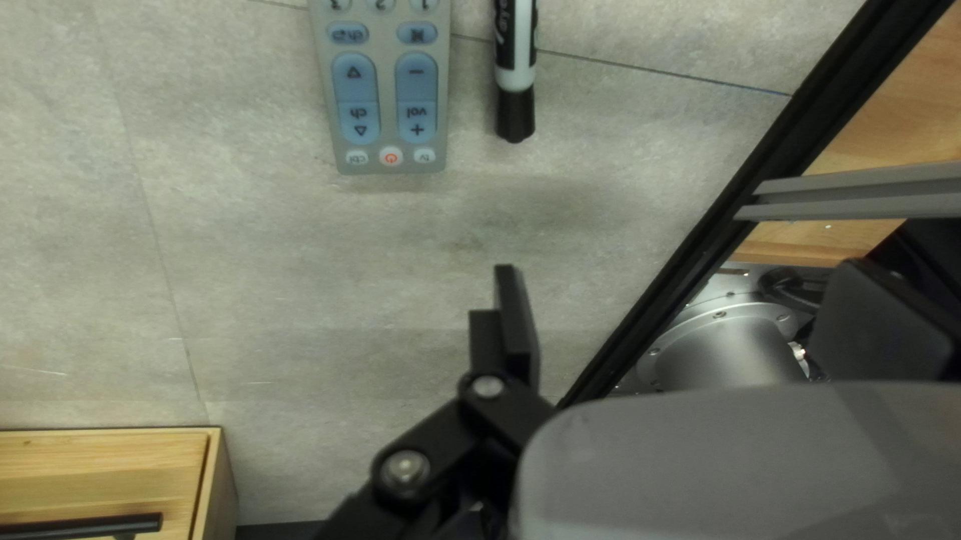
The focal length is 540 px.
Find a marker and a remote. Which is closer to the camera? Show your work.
Marker: at (515, 113), depth ≈ 22.5 cm
Remote: at (382, 38), depth ≈ 18.6 cm
Comparison: 18.6 < 22.5
Closer to the camera: remote
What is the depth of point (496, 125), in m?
0.247
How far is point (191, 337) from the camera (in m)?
0.342
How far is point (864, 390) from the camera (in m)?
0.082
